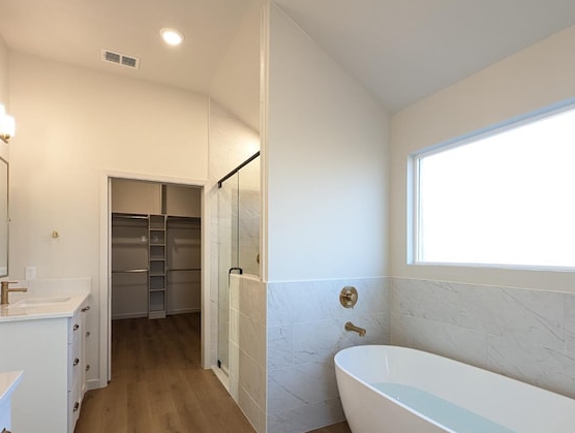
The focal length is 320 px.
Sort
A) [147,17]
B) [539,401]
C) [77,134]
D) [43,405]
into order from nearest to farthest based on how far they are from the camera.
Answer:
[539,401]
[43,405]
[147,17]
[77,134]

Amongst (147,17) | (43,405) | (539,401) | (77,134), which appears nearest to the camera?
(539,401)

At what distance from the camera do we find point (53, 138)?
3.06m

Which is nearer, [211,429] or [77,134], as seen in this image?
[211,429]

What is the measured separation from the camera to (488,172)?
83.5 inches

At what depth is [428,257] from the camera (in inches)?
99.7

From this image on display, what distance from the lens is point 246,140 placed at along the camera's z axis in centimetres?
329

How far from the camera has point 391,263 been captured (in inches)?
106

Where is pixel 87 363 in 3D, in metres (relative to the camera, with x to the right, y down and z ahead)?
(-1.86, 1.38, 3.02)

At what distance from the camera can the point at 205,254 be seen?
11.7 ft

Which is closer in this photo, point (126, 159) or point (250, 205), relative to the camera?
point (250, 205)

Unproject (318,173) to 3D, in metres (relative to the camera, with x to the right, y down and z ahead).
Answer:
(0.23, -0.32, 2.40)

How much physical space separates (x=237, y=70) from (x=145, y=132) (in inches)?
47.4

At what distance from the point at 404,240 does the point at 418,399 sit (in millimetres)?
1158

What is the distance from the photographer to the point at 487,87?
203 centimetres

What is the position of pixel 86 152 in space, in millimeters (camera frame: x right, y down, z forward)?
(-1922, -609, 3176)

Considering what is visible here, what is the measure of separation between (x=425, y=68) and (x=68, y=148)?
317cm

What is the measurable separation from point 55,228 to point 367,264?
2829 millimetres

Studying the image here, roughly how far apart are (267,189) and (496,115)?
1.54 metres

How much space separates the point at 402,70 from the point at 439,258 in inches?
57.0

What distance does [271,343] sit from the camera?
2128 mm

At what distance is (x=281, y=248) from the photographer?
2.22 meters

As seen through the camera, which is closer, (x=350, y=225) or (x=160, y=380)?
(x=350, y=225)
